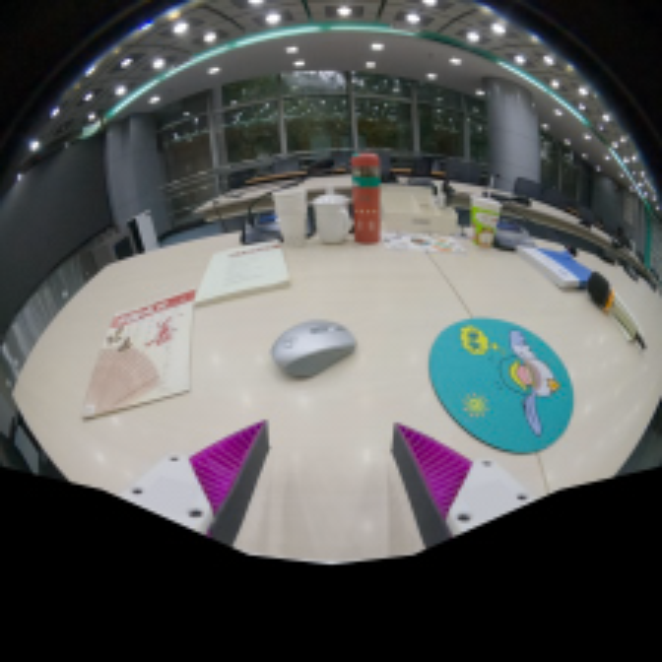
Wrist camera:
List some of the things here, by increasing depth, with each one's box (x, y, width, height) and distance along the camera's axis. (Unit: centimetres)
- round teal mouse pad: [429, 319, 144, 133]; 24.8 cm
- silver computer mouse: [272, 319, 86, 59]; 27.3 cm
- booklet with fan picture: [83, 290, 112, 130]; 33.0 cm
- red thermos bottle: [352, 154, 29, 91]; 49.8 cm
- white notebook: [195, 242, 95, 62]; 50.0 cm
- white paper cup: [470, 195, 32, 53]; 51.3 cm
- white paper cup: [272, 189, 35, 59]; 54.6 cm
- white mug: [313, 189, 39, 53]; 55.7 cm
- sticker sheet: [381, 233, 86, 21]; 61.7 cm
- beige storage box: [381, 183, 77, 53]; 67.1 cm

